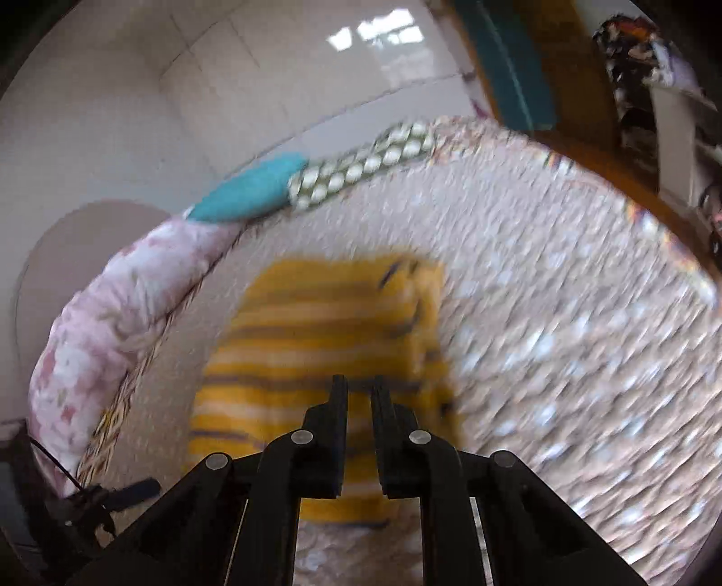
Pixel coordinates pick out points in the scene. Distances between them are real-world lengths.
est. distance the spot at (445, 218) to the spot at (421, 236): 0.050 m
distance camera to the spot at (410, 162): 0.624 m
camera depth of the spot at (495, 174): 0.399 m
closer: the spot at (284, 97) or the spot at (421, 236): The spot at (421, 236)
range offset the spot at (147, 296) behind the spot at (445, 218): 0.207 m
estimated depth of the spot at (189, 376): 0.363 m
